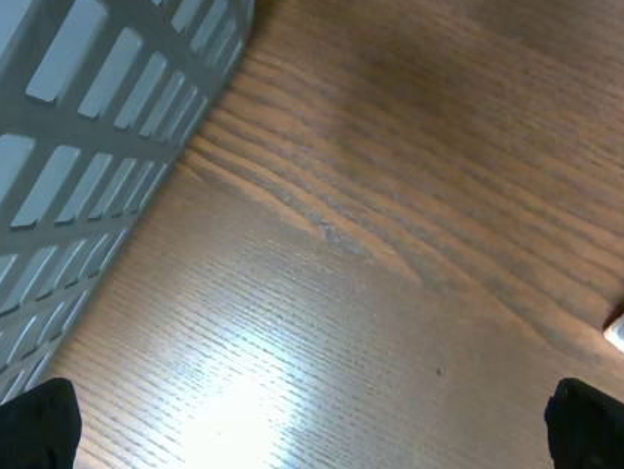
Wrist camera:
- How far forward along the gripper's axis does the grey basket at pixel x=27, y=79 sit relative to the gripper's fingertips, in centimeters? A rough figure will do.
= 5
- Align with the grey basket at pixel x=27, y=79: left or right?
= left
